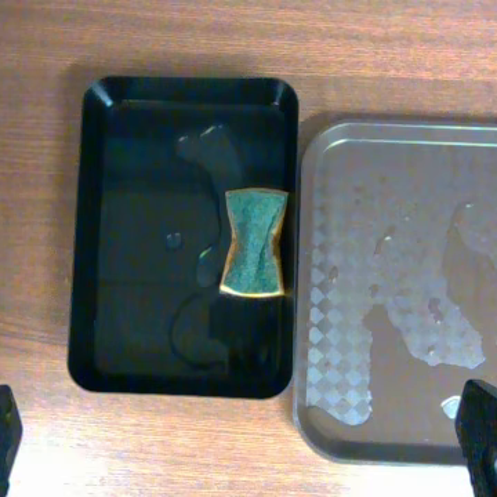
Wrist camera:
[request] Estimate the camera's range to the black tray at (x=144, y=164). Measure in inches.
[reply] ~16.6 inches
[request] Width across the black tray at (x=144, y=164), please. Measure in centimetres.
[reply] ~19.6 centimetres
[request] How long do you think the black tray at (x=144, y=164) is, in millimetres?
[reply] ~282 millimetres
